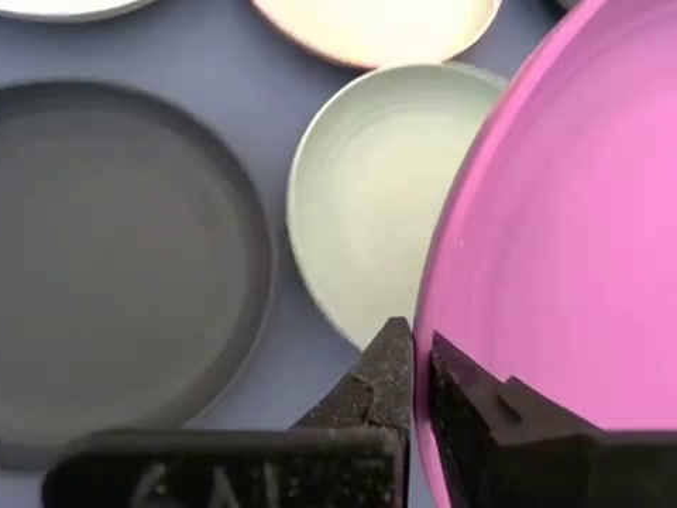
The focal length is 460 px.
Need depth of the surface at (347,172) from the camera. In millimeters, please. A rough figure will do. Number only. 285
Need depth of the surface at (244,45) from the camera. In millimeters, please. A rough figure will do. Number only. 295
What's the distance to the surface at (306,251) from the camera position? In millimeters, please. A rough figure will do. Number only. 262
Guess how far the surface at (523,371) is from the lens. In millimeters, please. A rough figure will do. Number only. 121
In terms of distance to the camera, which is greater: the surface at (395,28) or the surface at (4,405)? surface at (395,28)
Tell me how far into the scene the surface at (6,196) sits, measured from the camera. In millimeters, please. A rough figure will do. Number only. 240
